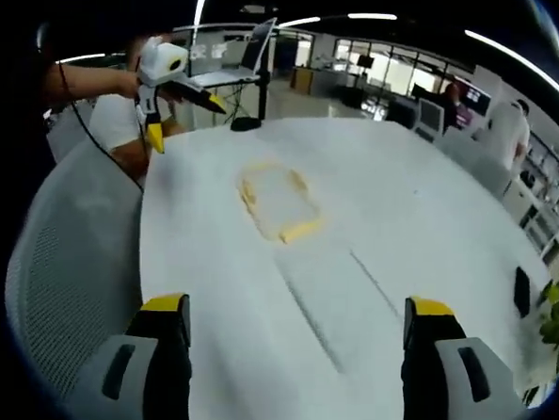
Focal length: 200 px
Now find how far the surface at 367,195 is from the surface at 170,189. Use mm. Format: JSON
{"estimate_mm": 397}
Distance of the surface at 367,195 from the lens, in mm? Format: JSON
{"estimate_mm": 382}
What depth would a depth sensor at the camera report for the surface at 286,191, in mm? Format: JSON
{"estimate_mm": 368}
how much further is the surface at 286,42 than the surface at 443,247 from the cam
Use mm. Format: JSON
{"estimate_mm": 4025}
Quick one: depth of the surface at 390,96, in mm? Format: JSON
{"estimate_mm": 4073}
Could you estimate how far the surface at 157,286 is from the camera, in mm? Format: JSON
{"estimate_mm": 215}
Find the distance between the surface at 170,189 and the camera. Use mm. Format: JSON
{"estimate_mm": 353}
